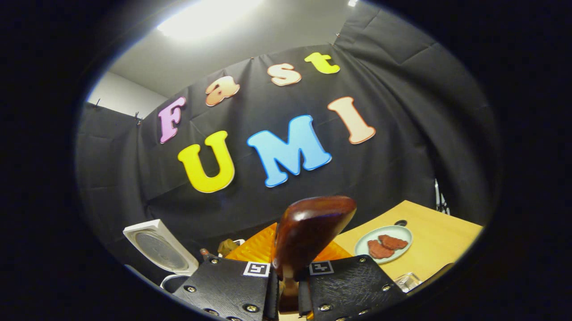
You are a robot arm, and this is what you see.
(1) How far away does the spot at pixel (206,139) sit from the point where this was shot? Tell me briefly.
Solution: 0.664 m or so.
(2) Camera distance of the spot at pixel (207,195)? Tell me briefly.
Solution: It's about 0.648 m away.
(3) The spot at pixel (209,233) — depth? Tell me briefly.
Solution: Approximately 0.631 m.
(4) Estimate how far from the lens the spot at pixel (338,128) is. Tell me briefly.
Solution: 0.673 m.
